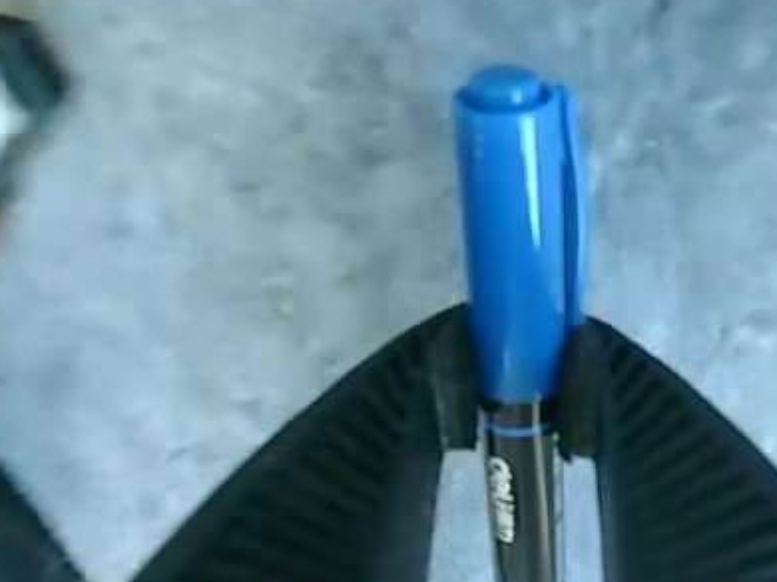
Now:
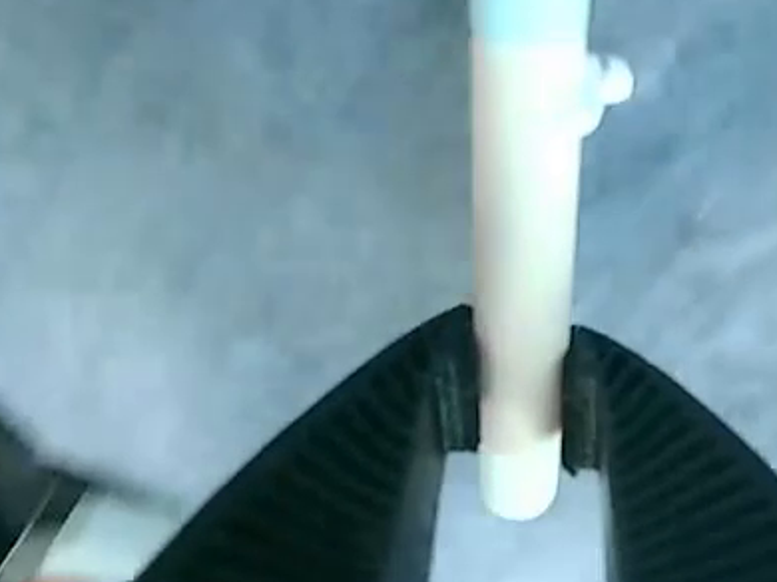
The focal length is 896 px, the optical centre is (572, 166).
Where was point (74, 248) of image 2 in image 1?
hidden
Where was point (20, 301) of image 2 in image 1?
hidden
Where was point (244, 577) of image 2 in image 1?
on the gripper
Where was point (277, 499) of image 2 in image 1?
on the gripper
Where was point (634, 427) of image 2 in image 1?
on the gripper
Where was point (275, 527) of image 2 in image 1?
on the gripper
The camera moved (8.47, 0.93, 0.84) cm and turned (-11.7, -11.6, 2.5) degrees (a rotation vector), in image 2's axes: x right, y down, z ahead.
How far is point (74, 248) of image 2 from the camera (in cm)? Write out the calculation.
Match in image 1: hidden, so can't triangulate
Estimated depth ≈ 16.0 cm
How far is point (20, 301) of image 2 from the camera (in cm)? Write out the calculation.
Match in image 1: hidden, so can't triangulate
Estimated depth ≈ 17.5 cm
